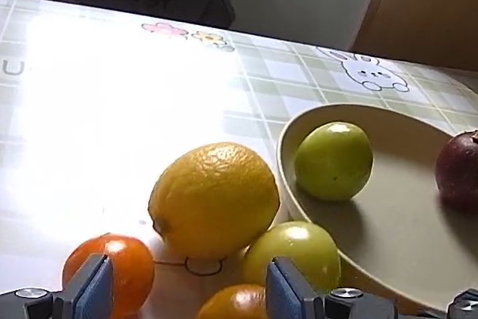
> Listing the lemon @ <213, 198> and the apple @ <306, 243> by position from left to right, someone accidentally reversed the order. Which ended up last, the apple @ <306, 243> or the lemon @ <213, 198>?
a. the lemon b. the apple
a.
> Which direction, left or right, must x grow across the image so that the lemon @ <213, 198> gets a smaller x than the apple @ <306, 243>?
a. right b. left
a.
